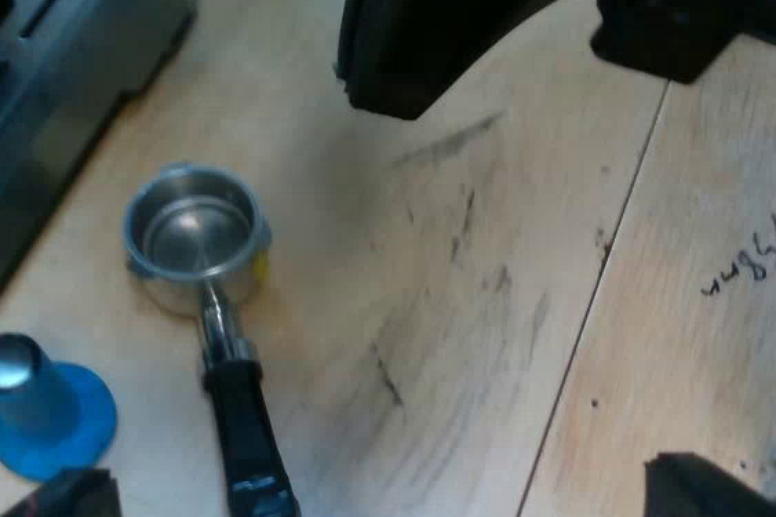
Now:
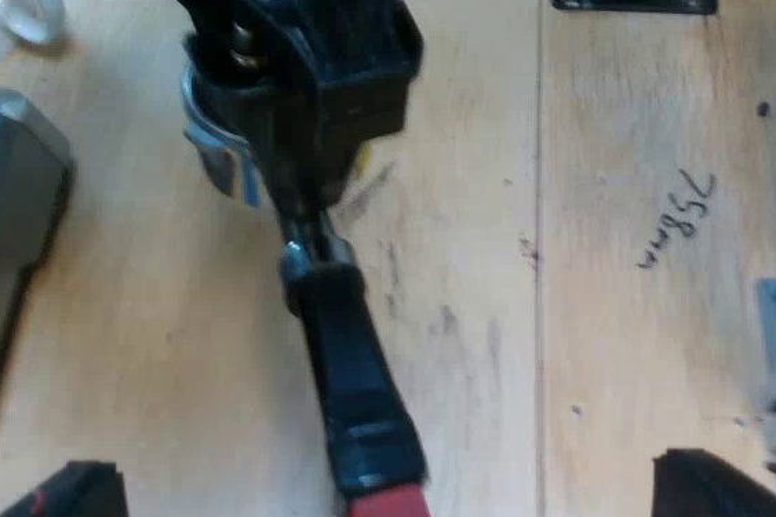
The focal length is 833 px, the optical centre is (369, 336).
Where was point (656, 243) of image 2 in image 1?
[726, 276]
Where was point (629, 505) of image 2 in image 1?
[614, 506]
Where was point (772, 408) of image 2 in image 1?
out of view
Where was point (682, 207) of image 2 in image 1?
[762, 250]
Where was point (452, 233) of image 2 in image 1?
[535, 200]
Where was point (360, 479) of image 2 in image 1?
moved
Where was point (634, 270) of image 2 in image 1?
[696, 294]
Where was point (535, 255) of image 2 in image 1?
[607, 248]
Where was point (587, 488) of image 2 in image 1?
[581, 478]
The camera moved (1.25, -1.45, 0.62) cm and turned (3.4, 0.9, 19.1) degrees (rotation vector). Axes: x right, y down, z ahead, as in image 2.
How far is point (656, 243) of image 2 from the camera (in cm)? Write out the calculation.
Same point in image 1: (726, 276)
Lens distortion: small
With the camera's turn undone = (726, 276) rotated by (-3.4, -0.9, -19.1) degrees = (678, 215)
Parallax in y = 215 - 243 = -28 px
Pixels from centre = 215 - 336 = -121 px
Depth = (focal length * move down - pixels from centre * move ahead) / parallax = (833 * (-1.45) - (-121) * 0.62) / (-28) = (-1207.85 - (-75.02)) / (-28) = -1132.83 / (-28) = 40.5 cm
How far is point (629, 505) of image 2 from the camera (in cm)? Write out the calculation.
Same point in image 1: (614, 506)
Lens distortion: small
With the camera's turn undone = (614, 506) rotated by (-3.4, -0.9, -19.1) degrees = (653, 468)
Parallax in y = 468 - 505 = -37 px
Pixels from centre = 468 - 336 = 132 px
Depth = (focal length * move down - pixels from centre * move ahead) / parallax = (833 * (-1.45) - 132 * 0.62) / (-37) = (-1207.85 - 81.84) / (-37) = -1289.69 / (-37) = 34.9 cm
